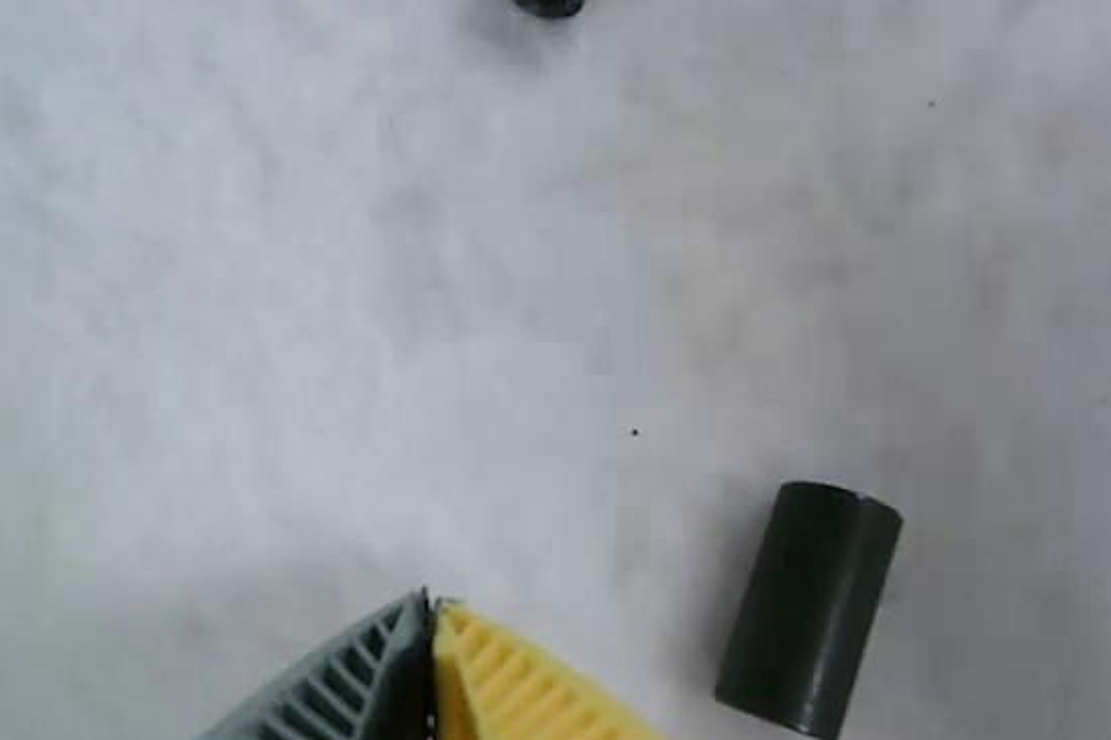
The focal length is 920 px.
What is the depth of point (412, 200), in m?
0.154
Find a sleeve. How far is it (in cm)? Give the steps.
Location: (810, 610)
Edge pixels: (773, 722), (844, 490)
Span in the image = sqrt((844 - 773)^2 + (722 - 490)^2) = 243 px
Real span: about 3.4 cm
Depth = focal length * real span / span in the image = 920 * 3.4 / 243 = 12.9 cm
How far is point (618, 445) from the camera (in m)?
0.146
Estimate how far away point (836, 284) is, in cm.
15.1
